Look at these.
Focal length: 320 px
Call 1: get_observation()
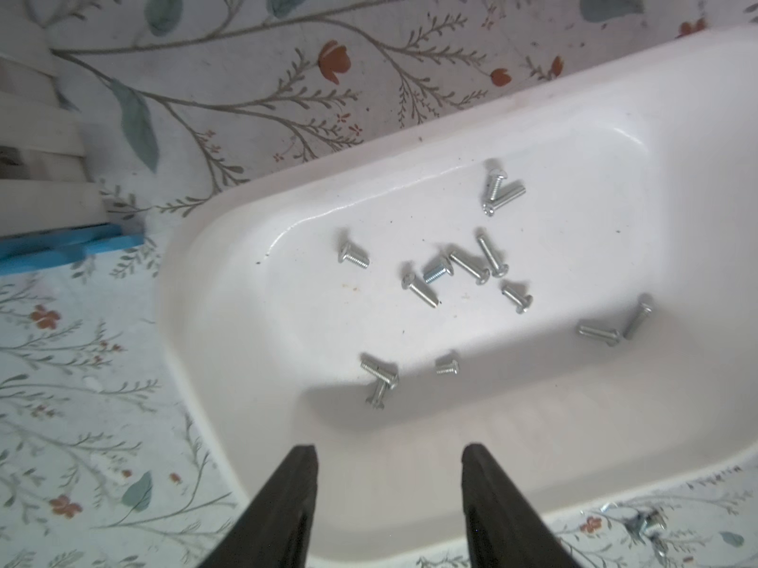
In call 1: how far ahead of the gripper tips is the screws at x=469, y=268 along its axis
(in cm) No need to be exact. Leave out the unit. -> 9
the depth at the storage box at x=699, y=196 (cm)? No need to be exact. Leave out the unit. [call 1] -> 15
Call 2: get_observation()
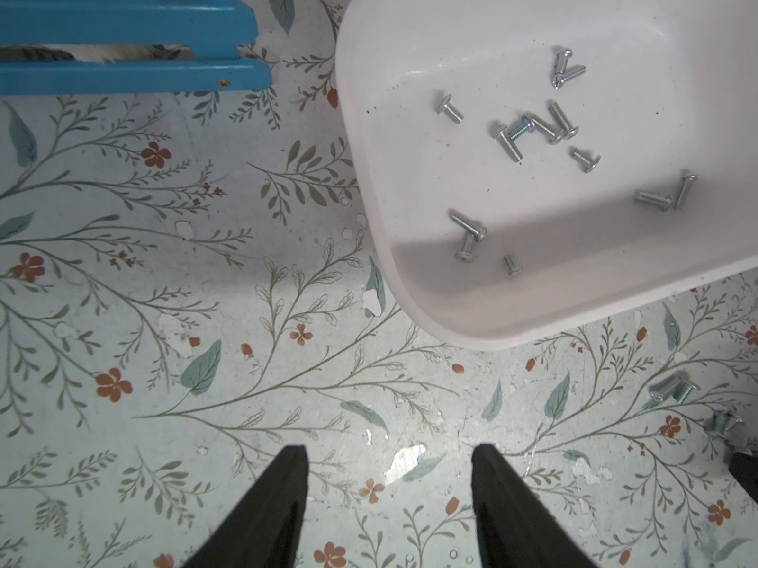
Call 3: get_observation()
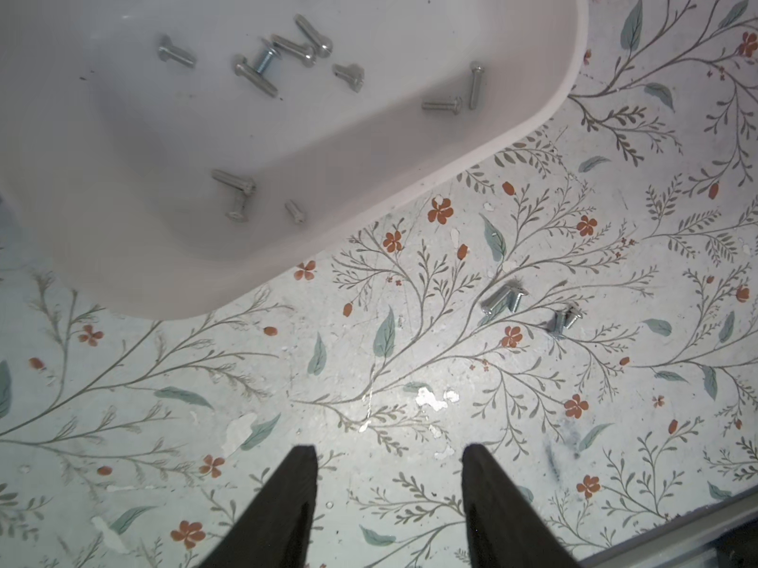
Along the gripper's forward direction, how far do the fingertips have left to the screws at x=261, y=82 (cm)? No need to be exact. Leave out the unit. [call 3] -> 15
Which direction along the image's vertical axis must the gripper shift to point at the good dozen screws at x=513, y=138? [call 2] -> up
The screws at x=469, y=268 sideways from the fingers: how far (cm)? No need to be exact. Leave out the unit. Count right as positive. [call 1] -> 4
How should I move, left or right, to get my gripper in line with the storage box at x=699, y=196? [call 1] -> right
